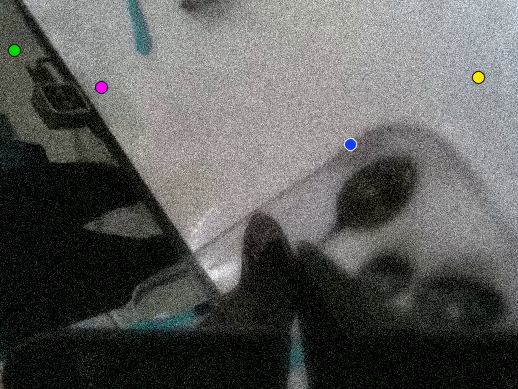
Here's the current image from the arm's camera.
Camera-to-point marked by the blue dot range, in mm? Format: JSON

{"value_mm": 274}

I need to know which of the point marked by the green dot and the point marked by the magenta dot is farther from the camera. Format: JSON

{"value": "point marked by the green dot"}

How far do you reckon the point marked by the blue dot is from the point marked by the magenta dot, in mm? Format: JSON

{"value_mm": 290}

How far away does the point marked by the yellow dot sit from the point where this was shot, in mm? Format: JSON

{"value_mm": 226}

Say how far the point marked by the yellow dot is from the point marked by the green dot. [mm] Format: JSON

{"value_mm": 2226}

